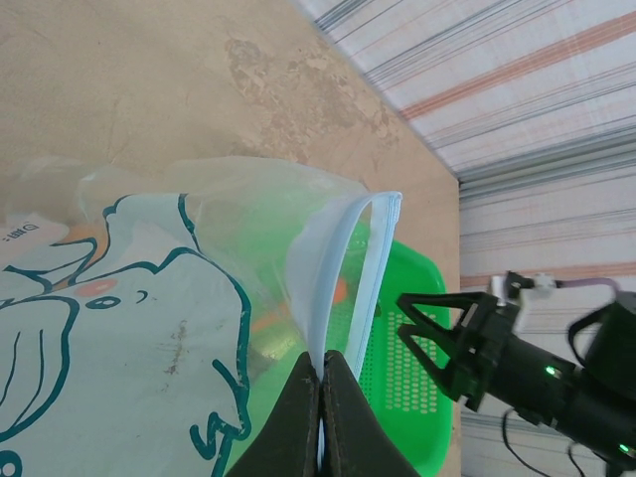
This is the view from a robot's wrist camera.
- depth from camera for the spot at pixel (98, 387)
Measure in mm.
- 254 mm, roughly.
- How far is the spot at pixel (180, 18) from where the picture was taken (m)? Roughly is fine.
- 0.40 m from the camera.
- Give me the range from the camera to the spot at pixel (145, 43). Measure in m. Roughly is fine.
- It's 0.37 m away.
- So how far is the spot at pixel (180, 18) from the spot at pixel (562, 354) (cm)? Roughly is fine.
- Just about 84 cm.
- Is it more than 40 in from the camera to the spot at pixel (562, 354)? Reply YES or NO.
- NO
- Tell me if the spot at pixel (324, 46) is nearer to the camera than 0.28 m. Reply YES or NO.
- NO
